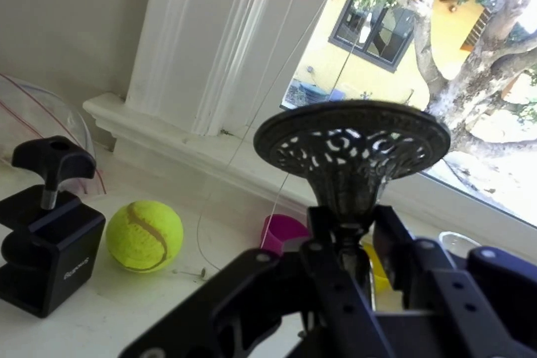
Measure the width of the yellow-green tennis ball from the image.
approximately 61 millimeters
Need depth of the magenta cup from the camera.
approximately 446 millimeters
Tell me which of the dark metal candle holder and the black clamp sits nearer to the lens.
the dark metal candle holder
